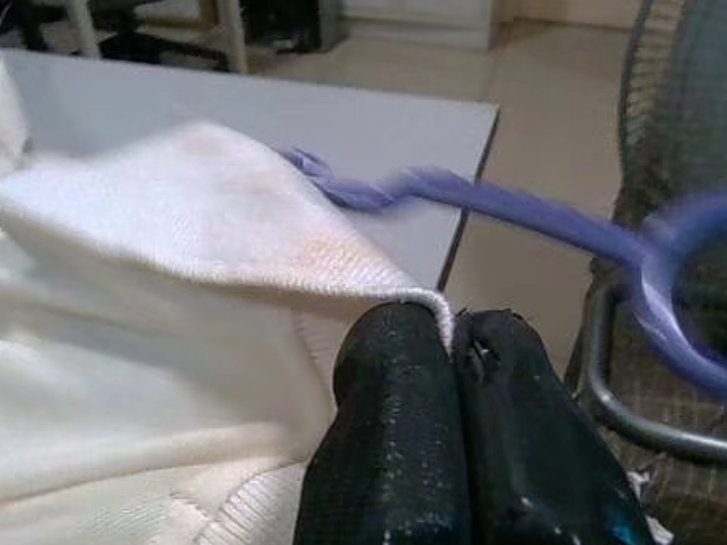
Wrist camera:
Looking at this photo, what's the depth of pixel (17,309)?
Pixel (17,309) sits about 5.9 in away.
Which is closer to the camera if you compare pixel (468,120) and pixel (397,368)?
Looks like pixel (397,368).
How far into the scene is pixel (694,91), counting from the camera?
It's 18.8 in away.
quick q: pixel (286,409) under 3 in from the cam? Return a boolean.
False
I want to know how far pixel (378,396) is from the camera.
It's 2.7 in away.
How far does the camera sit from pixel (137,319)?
5.2 in or so.
